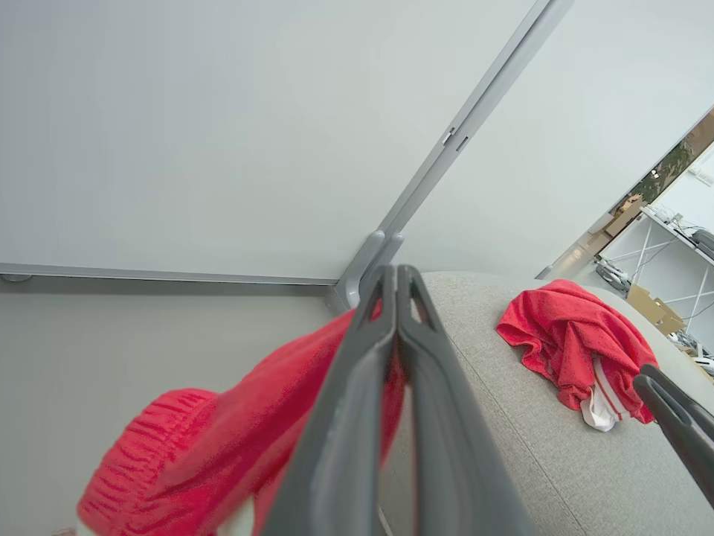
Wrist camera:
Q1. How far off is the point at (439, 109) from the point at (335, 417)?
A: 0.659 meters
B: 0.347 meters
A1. A: 0.659 meters

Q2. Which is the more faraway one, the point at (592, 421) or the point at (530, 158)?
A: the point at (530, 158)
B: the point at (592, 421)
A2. A: the point at (530, 158)

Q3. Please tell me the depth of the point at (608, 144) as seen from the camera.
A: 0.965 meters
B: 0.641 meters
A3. A: 0.965 meters

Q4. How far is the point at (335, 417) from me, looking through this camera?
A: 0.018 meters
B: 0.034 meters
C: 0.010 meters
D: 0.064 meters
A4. D: 0.064 meters

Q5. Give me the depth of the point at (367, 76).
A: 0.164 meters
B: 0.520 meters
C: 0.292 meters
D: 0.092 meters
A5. B: 0.520 meters

